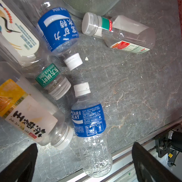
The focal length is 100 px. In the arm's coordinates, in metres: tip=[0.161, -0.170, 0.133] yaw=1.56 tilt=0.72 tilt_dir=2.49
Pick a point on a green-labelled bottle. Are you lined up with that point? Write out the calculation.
Green-labelled bottle: pixel (48, 77)
Spot straight below the gripper: (61, 129)
Offset right in the picture ≈ -0.020 m
Offset up in the picture ≈ 0.077 m
Picture right, in the arm's axes = (cos(yaw), sin(yaw)) = (cos(1.56), sin(1.56)) = (0.011, 1.000)
Picture up, in the arm's axes = (-sin(yaw), cos(yaw)) = (-1.000, 0.011)
Move = offset right × picture right + offset up × picture up = -0.020 × (0.011, 1.000) + 0.077 × (-1.000, 0.011) = (-0.077, -0.019) m
Target = tip + move = (0.161, -0.170) + (-0.077, -0.019) = (0.084, -0.189) m
Length of the move = √((-0.077)² + (-0.019)²) = 0.079 m
Lined up (within 0.02 m)? 0.079 ≥ 0.02, so no
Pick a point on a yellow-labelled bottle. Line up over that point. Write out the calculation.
Yellow-labelled bottle: pixel (19, 107)
Spot straight below the gripper: (61, 129)
Offset right in the picture ≈ -0.056 m
Offset up in the picture ≈ 0.034 m
Picture right, in the arm's axes = (cos(yaw), sin(yaw)) = (cos(1.56), sin(1.56)) = (0.011, 1.000)
Picture up, in the arm's axes = (-sin(yaw), cos(yaw)) = (-1.000, 0.011)
Move = offset right × picture right + offset up × picture up = -0.056 × (0.011, 1.000) + 0.034 × (-1.000, 0.011) = (-0.035, -0.056) m
Target = tip + move = (0.161, -0.170) + (-0.035, -0.056) = (0.126, -0.226) m
Length of the move = √((-0.035)² + (-0.056)²) = 0.066 m
Lined up to begin with (within 0.02 m)? 0.066 ≥ 0.02, so no
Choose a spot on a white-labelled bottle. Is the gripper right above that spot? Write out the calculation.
White-labelled bottle: pixel (11, 31)
Spot straight below the gripper: (61, 129)
Offset right in the picture ≈ -0.069 m
Offset up in the picture ≈ 0.124 m
Picture right, in the arm's axes = (cos(yaw), sin(yaw)) = (cos(1.56), sin(1.56)) = (0.011, 1.000)
Picture up, in the arm's axes = (-sin(yaw), cos(yaw)) = (-1.000, 0.011)
Move = offset right × picture right + offset up × picture up = -0.069 × (0.011, 1.000) + 0.124 × (-1.000, 0.011) = (-0.125, -0.068) m
Target = tip + move = (0.161, -0.170) + (-0.125, -0.068) = (0.036, -0.238) m
Length of the move = √((-0.125)² + (-0.068)²) = 0.142 m
Lined up (within 0.02 m)? 0.142 ≥ 0.02, so no
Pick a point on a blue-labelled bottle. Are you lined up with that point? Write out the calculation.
Blue-labelled bottle: pixel (58, 30)
Spot straight below the gripper: (61, 129)
Offset right in the picture ≈ -0.011 m
Offset up in the picture ≈ 0.144 m
Picture right, in the arm's axes = (cos(yaw), sin(yaw)) = (cos(1.56), sin(1.56)) = (0.011, 1.000)
Picture up, in the arm's axes = (-sin(yaw), cos(yaw)) = (-1.000, 0.011)
Move = offset right × picture right + offset up × picture up = -0.011 × (0.011, 1.000) + 0.144 × (-1.000, 0.011) = (-0.144, -0.009) m
Target = tip + move = (0.161, -0.170) + (-0.144, -0.009) = (0.017, -0.179) m
Length of the move = √((-0.144)² + (-0.009)²) = 0.144 m
Lined up (within 0.02 m)? 0.144 ≥ 0.02, so no
